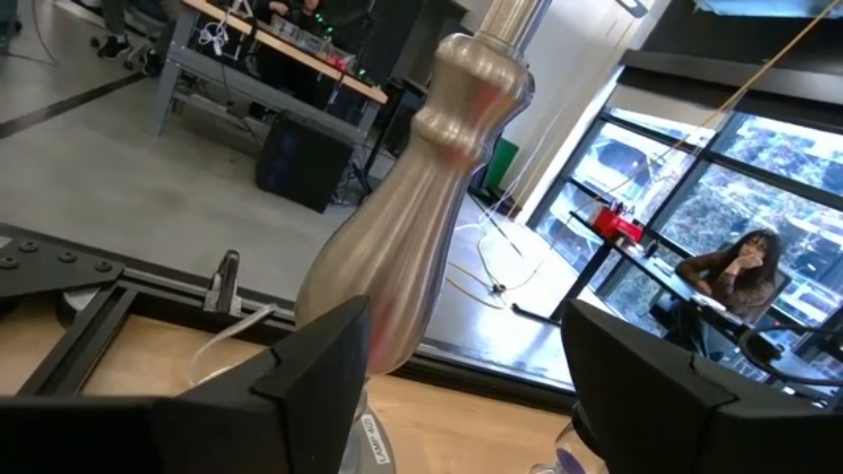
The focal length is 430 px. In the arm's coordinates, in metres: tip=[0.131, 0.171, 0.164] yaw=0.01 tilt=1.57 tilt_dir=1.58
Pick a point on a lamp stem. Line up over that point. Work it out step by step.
Lamp stem: at (422, 210)
Where the gripper would land: below the image
Error right in the image ≈ -0.015 m
Error up in the image ≈ 0.062 m
Image right, in the arm's axes = (cos(yaw), sin(yaw)) = (cos(0.01), sin(0.01)) = (1.000, 0.010)
Image up, in the arm's axes = (-sin(yaw), cos(yaw)) = (-0.010, 1.000)
Move = error right · image right + error up · image up = -0.015 · (1.000, 0.010) + 0.062 · (-0.010, 1.000) = (-0.016, 0.062) m
Goal = tip + move = (0.131, 0.171) + (-0.016, 0.062) = (0.115, 0.233) m
Distance to move = √((-0.016)² + 0.062²) = 0.064 m
Lined up already (within 0.02 m)? 0.064 ≥ 0.02, so no
